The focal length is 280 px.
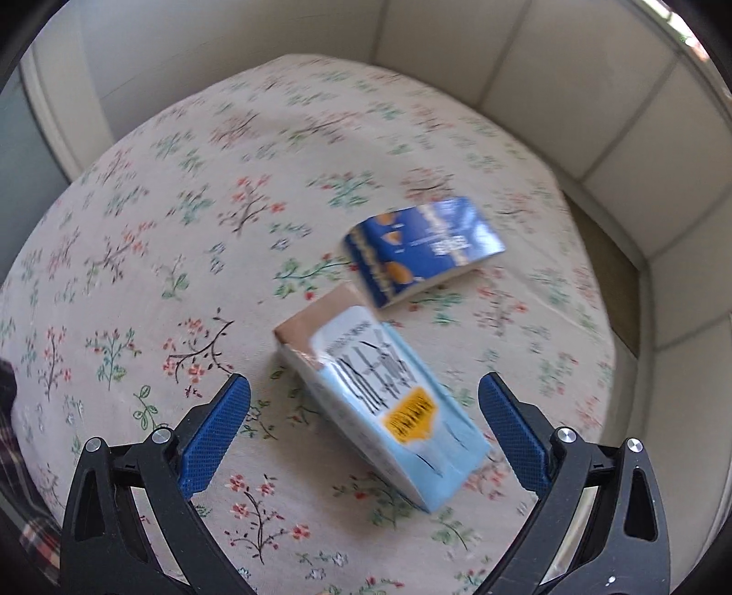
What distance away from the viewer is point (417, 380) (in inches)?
5.19

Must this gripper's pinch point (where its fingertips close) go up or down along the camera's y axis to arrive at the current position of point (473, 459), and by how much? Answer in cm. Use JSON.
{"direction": "down", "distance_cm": 4.6}

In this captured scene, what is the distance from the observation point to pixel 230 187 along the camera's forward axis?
0.194 metres

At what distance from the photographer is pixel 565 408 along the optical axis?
0.169m

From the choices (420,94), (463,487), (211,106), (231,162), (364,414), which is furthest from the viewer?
(420,94)

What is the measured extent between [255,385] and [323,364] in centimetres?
5.2

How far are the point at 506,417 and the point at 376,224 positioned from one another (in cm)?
13.7

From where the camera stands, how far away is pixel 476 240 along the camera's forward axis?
7.43 inches

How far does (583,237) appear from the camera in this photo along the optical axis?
0.643m

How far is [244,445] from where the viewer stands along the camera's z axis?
0.130 metres

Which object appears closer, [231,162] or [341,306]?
[341,306]

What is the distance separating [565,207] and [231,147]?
377 millimetres

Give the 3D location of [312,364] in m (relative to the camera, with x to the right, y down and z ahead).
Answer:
(-0.024, 0.029, 0.121)

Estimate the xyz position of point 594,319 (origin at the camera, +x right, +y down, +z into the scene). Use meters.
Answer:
(0.229, 0.020, 0.214)

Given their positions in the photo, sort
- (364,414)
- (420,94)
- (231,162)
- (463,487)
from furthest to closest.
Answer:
(420,94), (231,162), (463,487), (364,414)

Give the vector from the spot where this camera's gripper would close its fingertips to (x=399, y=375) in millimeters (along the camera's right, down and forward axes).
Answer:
(16, 1, 0)

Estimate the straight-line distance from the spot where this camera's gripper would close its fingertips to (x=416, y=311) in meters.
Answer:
0.064

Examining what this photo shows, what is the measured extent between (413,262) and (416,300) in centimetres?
2.6

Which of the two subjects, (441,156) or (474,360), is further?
(441,156)

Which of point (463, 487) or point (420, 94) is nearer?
point (463, 487)

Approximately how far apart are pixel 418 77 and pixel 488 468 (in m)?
1.002

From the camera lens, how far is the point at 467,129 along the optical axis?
26.8cm

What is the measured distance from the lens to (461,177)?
231 millimetres

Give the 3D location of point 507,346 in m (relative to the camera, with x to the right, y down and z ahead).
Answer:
(0.100, 0.033, 0.181)

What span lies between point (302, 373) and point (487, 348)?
12.4cm

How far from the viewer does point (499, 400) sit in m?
0.089

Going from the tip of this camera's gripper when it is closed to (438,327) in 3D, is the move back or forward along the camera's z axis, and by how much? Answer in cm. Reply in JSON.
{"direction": "forward", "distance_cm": 4.7}
